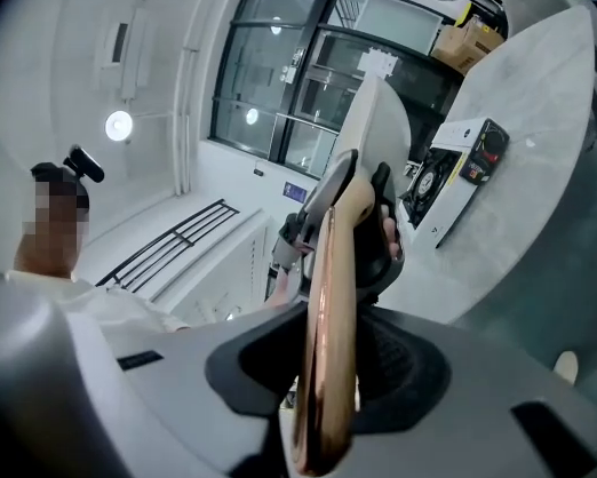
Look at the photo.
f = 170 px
**How far does the stove located at <462, 177> lie from the point of view of this shot? Reply in plain English.**
0.24 m from the camera.

**depth from camera for the copper-brown bar located at <331, 319>
Reply in plain English.**
Looks like 0.09 m.

**What's the depth to pixel <267, 257>? Reply in plain English.**
Somewhere near 4.36 m.

**How far off is pixel <278, 162> from whoever took this picture? Reply in plain English.**
3.16 m.

**Which is the far one, pixel <294, 176> or pixel <464, 210>? Reply in plain English.**
That's pixel <294, 176>.

**Of pixel <416, 149> and pixel <256, 281>, which lies nearer to the camera? Reply in plain English.**
It looks like pixel <416, 149> is nearer.

**What's the camera's distance to pixel <199, 289>? Reply in plain English.**
That's 2.41 m.

